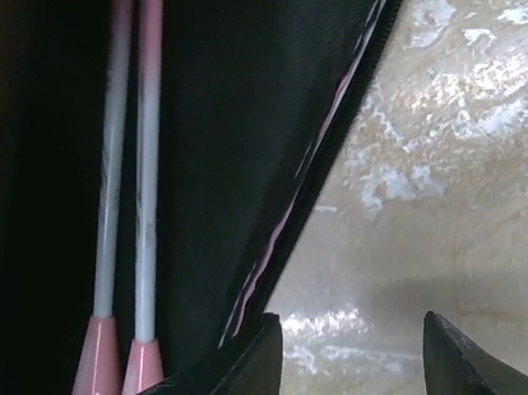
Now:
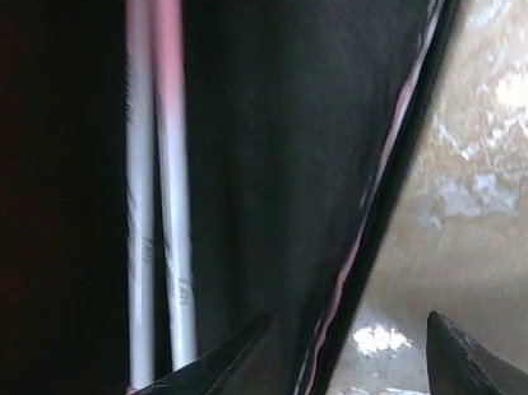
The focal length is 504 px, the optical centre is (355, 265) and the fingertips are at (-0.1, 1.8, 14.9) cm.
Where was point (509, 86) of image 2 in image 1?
[445, 95]
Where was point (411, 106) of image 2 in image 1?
[347, 94]
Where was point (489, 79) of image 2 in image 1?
[429, 88]
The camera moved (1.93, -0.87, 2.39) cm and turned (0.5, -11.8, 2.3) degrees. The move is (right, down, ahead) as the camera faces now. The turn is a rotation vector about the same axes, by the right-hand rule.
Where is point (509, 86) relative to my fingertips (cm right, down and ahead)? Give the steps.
Same point in image 1: (445, 95)
Lens distortion: small
With the camera's turn undone = (445, 95) rotated by (-0.5, 11.8, -2.3) degrees = (550, 84)
Disparity in x = 550 − 509 = 41 px
Pixels from centre = 550 − 355 = 195 px
Depth = (focal length × move right − pixels from centre × move ahead) / disparity = (504 × 1.93 − 195 × 2.39) / 41 = (972.72 − 466.05) / 41 = 506.67 / 41 = 12.4 cm
Right of the camera = (x − centre x) × depth / focal length = (509 − 355) × 12.4 / 504 = 3.8 cm
Down from the camera = (y − centre y) × depth / focal length = (86 − 265) × 12.4 / 504 = -4.4 cm
From the fingertips = (right, down, depth) − fingertips = (3.8, -4.4, 12.4) − (-0.1, 1.8, 14.9) = (3.9, -6.2, -2.5) cm
Between the fingers? no
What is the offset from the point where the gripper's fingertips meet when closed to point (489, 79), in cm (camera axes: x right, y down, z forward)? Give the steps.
Same point in image 1: (429, 88)
Lens distortion: small
With the camera's turn undone = (429, 88) rotated by (-0.5, 11.8, -2.3) degrees = (532, 79)
Disparity in x = 532 − 489 = 43 px
Pixels from centre = 532 − 355 = 177 px
Depth = (focal length × move right − pixels from centre × move ahead) / disparity = (504 × 1.93 − 177 × 2.39) / 43 = (972.72 − 423.03) / 43 = 549.69 / 43 = 12.8 cm
Right of the camera = (x − centre x) × depth / focal length = (489 − 355) × 12.8 / 504 = 3.4 cm
Down from the camera = (y − centre y) × depth / focal length = (79 − 265) × 12.8 / 504 = -4.7 cm
From the fingertips = (right, down, depth) − fingertips = (3.4, -4.7, 12.8) − (-0.1, 1.8, 14.9) = (3.5, -6.5, -2.1) cm
Between the fingers? no
